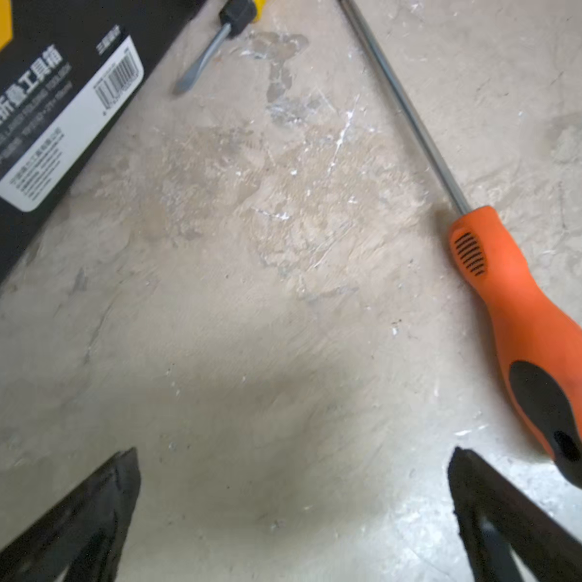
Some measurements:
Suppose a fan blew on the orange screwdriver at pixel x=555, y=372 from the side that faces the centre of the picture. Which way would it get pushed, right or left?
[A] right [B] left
[A] right
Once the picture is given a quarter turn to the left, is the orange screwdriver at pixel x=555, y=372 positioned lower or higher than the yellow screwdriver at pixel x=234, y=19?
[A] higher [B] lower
[A] higher
